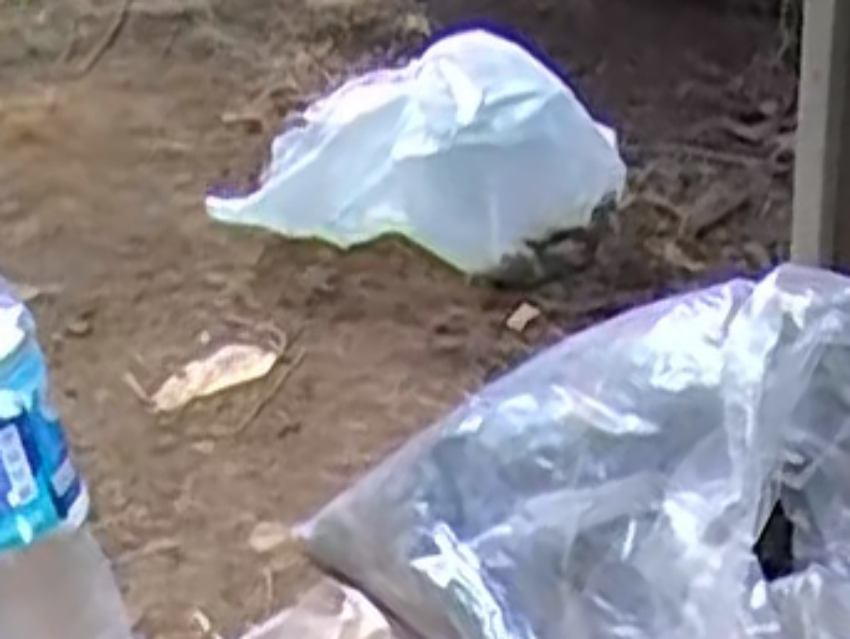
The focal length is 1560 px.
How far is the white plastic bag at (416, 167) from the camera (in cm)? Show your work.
Edges: (204, 200), (622, 200)
Actual span ≈ 33.7 cm
Apparent span = 622 − 204 = 418 px
Depth = focal length × actual span / apparent span = 1560 × 33.7 / 418 = 125.8 cm
